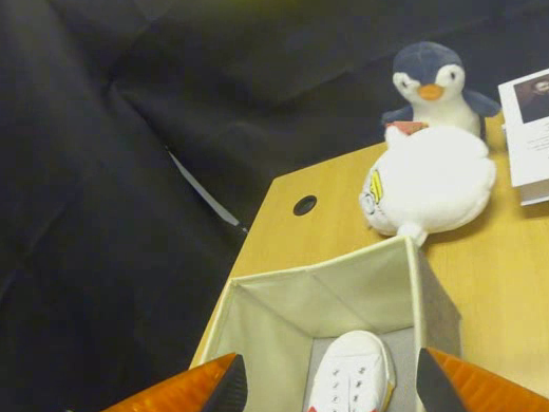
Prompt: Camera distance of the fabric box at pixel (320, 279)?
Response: Approximately 28.6 centimetres.

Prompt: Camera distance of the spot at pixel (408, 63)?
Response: Approximately 41.3 centimetres.

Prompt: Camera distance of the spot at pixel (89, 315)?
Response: Approximately 78.5 centimetres.

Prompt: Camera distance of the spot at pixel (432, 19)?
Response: Approximately 52.0 centimetres.

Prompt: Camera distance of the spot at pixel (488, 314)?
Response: Approximately 30.2 centimetres.

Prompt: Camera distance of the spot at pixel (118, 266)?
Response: Approximately 87.4 centimetres.

